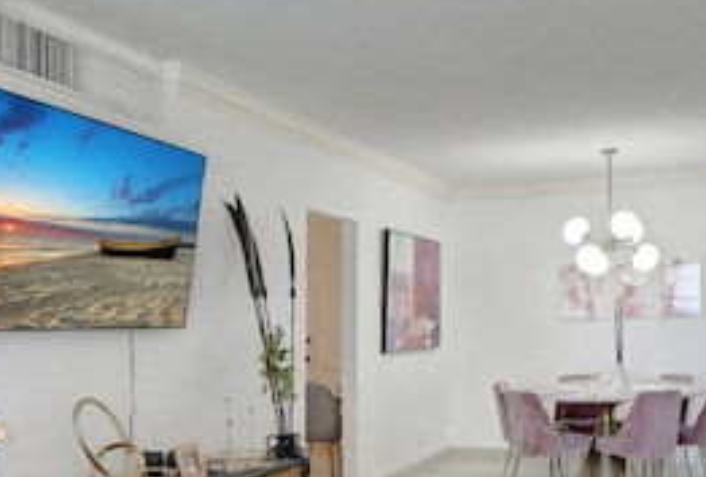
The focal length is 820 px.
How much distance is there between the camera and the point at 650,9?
3220 mm

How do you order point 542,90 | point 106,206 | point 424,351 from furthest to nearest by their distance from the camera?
1. point 424,351
2. point 542,90
3. point 106,206

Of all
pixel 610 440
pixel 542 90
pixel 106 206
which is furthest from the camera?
pixel 610 440

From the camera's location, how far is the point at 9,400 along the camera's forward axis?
3.22m

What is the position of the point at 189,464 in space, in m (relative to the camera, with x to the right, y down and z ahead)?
(-0.67, 0.96, 3.52)

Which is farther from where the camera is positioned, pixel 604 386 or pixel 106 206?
pixel 604 386

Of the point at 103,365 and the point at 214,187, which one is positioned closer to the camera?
the point at 103,365

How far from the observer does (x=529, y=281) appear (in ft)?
23.8

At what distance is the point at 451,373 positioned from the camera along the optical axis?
7411 mm

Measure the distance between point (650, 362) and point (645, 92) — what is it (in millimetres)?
3119

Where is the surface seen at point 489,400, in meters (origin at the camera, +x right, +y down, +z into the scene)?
(1.26, 1.48, 7.31)

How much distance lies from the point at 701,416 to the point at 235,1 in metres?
4.12

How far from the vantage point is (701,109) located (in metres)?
4.64

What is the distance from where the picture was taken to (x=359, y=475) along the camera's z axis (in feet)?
18.8

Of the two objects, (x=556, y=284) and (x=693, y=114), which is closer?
(x=693, y=114)

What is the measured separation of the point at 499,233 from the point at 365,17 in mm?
4255

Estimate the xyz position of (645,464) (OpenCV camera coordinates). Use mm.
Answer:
(2123, 1640, 5593)

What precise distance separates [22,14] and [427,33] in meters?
1.55

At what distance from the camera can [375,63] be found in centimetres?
403

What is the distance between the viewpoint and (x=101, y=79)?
379 cm

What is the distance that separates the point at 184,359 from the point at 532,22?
2252 millimetres

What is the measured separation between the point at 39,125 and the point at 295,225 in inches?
82.3

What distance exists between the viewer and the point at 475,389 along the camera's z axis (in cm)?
739
